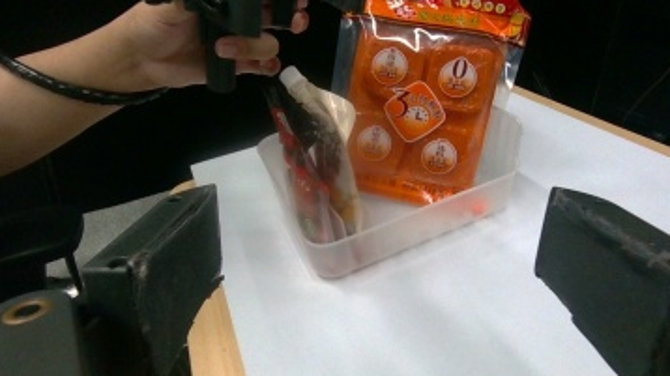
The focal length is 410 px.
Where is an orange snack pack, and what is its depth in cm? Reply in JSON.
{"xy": [433, 42], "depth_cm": 39.6}
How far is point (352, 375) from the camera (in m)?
0.294
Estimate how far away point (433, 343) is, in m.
0.306
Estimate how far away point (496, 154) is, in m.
0.412
